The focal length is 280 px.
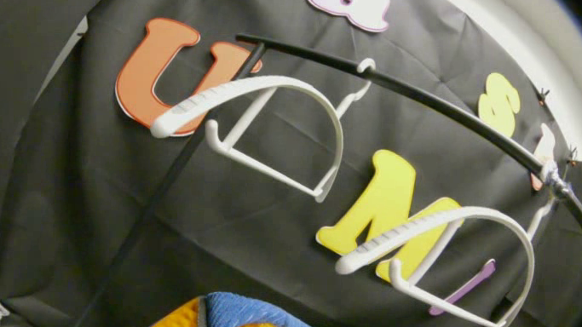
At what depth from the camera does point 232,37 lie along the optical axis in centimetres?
55.5

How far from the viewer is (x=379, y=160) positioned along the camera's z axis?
0.57 meters

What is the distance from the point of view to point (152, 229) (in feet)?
1.75

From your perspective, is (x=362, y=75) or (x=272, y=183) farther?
(x=272, y=183)

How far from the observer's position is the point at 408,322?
616 mm

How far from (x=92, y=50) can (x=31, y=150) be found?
34.7 cm

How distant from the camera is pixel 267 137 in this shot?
1.822 feet

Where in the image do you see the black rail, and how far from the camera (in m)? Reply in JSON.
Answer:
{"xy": [443, 106], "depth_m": 0.236}

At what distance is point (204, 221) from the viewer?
54.3cm

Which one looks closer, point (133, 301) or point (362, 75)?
point (362, 75)

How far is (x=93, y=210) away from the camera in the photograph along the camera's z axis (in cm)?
52.2

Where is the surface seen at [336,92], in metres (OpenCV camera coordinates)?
(0.106, -0.176, 0.583)

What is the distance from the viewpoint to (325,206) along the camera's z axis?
1.867 feet

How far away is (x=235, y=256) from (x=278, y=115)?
13.97 inches

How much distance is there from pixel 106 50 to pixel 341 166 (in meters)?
0.62

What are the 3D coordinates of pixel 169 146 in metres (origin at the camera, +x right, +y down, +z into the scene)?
(-0.252, -0.045, 0.531)

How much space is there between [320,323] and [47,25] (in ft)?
3.47
